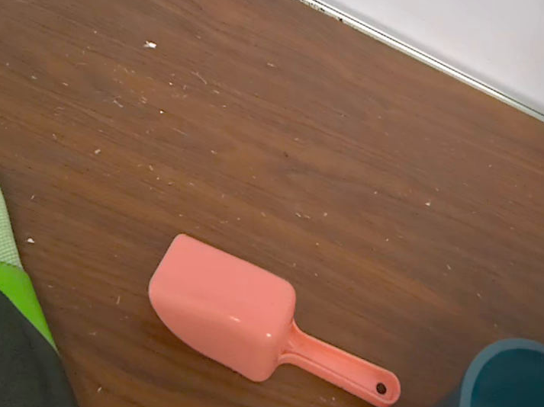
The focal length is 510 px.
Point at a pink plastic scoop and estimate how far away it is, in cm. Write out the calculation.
Position in the image: (223, 302)
Edges: (156, 271), (397, 397)
Apparent size = sqrt((397 - 156)^2 + (397 - 271)^2) = 272 px
Actual size ≈ 15.4 cm
Depth = focal length * actual size / apparent size = 510 * 15.4 / 272 = 28.9 cm
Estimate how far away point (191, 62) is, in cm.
40.3
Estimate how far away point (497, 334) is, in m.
0.362
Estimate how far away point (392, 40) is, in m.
0.514
